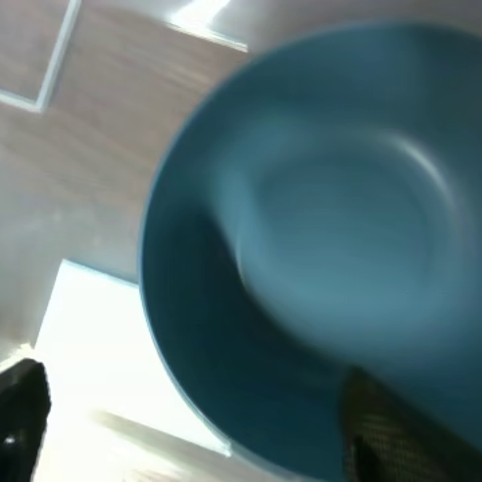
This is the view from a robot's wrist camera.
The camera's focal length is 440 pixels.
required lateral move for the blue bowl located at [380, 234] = right
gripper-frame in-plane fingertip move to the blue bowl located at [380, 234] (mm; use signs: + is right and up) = (100, -21)
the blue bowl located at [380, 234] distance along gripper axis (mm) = 136
